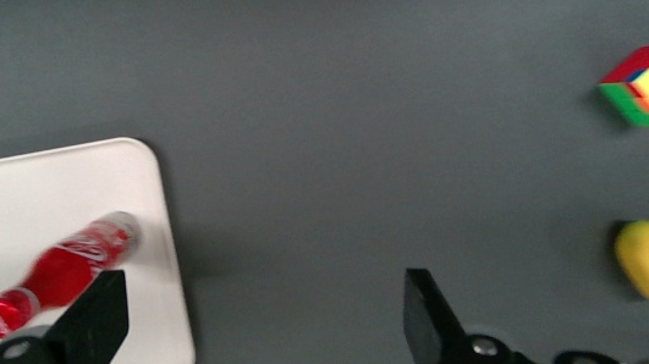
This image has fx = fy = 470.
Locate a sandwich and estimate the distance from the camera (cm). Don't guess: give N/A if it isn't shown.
N/A
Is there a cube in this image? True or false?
True.
